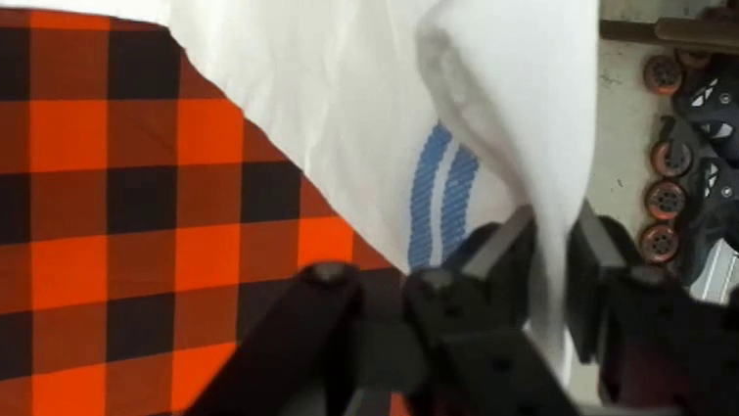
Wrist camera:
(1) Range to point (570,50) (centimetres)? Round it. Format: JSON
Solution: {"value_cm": 15}
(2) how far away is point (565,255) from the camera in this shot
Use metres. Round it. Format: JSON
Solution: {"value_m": 0.15}
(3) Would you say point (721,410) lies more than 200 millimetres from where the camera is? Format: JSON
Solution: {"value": false}
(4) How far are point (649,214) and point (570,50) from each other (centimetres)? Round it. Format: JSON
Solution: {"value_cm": 165}
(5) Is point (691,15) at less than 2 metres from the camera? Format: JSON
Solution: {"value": true}
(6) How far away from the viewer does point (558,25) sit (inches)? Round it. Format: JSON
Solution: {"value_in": 6}
